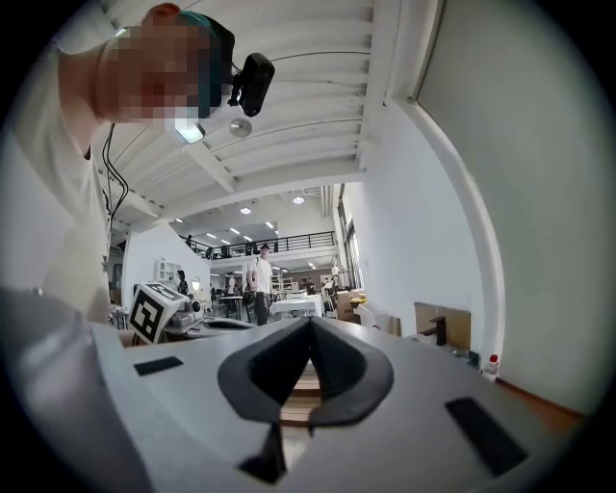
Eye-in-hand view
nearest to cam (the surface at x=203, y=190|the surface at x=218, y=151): The surface at x=218, y=151
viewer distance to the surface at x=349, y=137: 1.6 m
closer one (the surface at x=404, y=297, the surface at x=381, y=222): The surface at x=404, y=297
